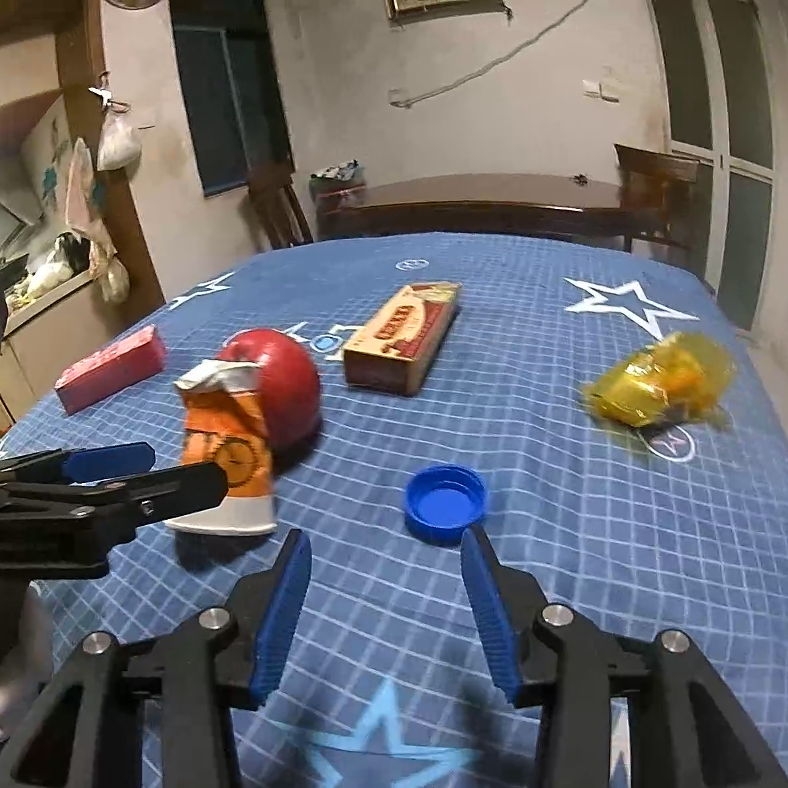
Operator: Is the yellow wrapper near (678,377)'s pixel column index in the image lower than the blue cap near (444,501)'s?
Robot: No.
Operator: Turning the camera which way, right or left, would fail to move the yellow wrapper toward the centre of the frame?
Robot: Left.
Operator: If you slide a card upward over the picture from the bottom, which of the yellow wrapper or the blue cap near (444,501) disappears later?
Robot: The yellow wrapper.
